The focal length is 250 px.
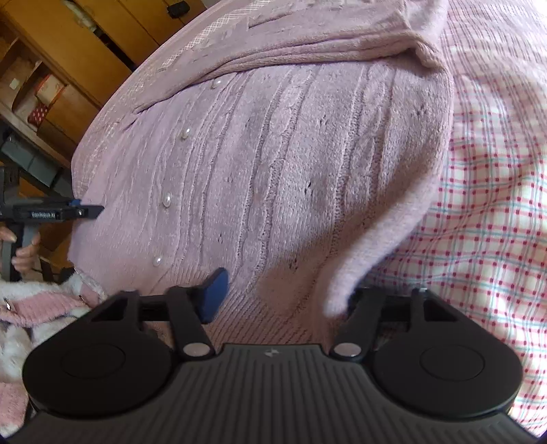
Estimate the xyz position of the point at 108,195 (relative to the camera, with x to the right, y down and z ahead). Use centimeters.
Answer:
(-22.8, -2.6, 29.8)

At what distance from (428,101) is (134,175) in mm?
304

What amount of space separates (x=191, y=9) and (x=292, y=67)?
2803mm

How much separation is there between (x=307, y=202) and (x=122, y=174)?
0.898 feet

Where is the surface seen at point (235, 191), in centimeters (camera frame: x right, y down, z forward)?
(-2.8, -1.7, 18.0)

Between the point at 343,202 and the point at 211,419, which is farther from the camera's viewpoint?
the point at 343,202

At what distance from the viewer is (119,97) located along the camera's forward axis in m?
0.618

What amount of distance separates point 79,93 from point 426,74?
7.696ft

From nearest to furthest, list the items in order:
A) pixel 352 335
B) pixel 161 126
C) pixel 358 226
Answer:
pixel 352 335 < pixel 358 226 < pixel 161 126

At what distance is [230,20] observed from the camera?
1.552 feet

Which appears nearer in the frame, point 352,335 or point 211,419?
point 211,419

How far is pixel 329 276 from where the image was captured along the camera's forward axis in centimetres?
10.3

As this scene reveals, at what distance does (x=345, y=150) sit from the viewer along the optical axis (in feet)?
0.477

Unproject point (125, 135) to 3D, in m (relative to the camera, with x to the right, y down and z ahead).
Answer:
(-0.248, -0.133, 0.360)

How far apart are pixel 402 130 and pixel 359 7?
0.747 feet

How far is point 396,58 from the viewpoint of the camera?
0.157m

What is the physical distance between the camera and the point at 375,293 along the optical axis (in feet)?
0.292

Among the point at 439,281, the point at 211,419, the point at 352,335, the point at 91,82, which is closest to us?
the point at 211,419

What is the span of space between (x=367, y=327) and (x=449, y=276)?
61mm

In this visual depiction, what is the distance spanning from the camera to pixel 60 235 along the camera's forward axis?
6.187 feet

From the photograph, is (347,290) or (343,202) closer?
(347,290)

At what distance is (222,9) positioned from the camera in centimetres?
74.7

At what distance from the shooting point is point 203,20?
761mm
